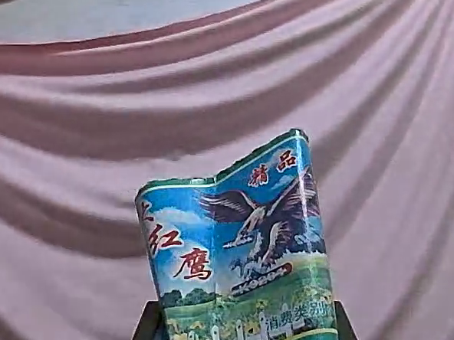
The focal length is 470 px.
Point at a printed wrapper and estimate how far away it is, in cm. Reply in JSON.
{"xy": [232, 243], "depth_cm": 10.5}
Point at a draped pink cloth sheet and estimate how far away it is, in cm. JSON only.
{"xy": [416, 67], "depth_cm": 100.4}
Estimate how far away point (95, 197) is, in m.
0.98
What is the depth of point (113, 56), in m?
1.00
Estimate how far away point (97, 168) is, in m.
1.00
